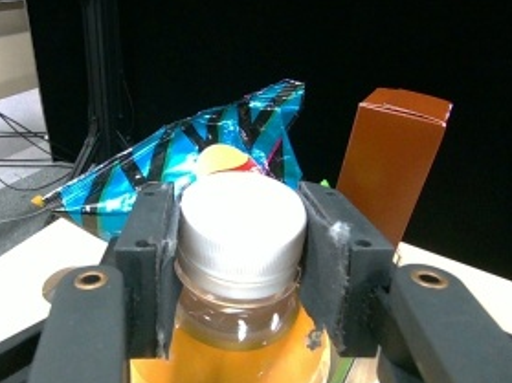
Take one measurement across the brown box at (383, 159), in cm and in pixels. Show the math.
Real span: about 4.7 cm
Opposite edges: (348, 148), (426, 174)
Span in pixels = sqrt((426 - 348)^2 + (174 - 148)^2) = 82 px
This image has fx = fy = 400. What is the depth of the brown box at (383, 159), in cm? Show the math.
Distance = focal length * real span / span in pixels = 400 * 4.7 / 82 = 22.9 cm
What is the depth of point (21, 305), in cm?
35.0
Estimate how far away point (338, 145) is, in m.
1.105
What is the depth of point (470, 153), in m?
0.952
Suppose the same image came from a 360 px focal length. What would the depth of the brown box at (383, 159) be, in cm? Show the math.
Distance = focal length * real span / span in pixels = 360 * 4.7 / 82 = 20.6 cm
